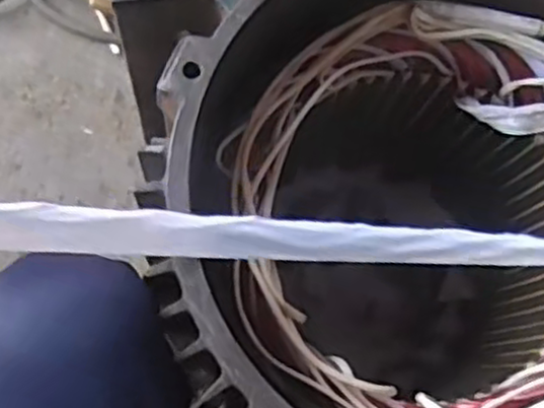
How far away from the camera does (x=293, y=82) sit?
495mm

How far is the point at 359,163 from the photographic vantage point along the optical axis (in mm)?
825

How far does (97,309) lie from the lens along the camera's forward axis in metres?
0.36

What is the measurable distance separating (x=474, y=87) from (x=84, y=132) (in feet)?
1.60

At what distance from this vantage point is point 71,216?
0.36 meters

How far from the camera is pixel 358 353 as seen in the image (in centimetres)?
85.1

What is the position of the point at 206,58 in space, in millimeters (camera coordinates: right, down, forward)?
(-39, -85, 434)

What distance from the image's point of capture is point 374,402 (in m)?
0.47

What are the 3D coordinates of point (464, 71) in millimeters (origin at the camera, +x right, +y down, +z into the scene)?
(148, -102, 590)

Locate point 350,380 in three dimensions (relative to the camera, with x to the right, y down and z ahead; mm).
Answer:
(48, 111, 466)

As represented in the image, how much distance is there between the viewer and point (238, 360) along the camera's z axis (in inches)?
15.46

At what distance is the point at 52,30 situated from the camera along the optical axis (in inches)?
36.57

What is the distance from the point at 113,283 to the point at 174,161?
0.274 ft

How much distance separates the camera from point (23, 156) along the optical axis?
0.88 meters
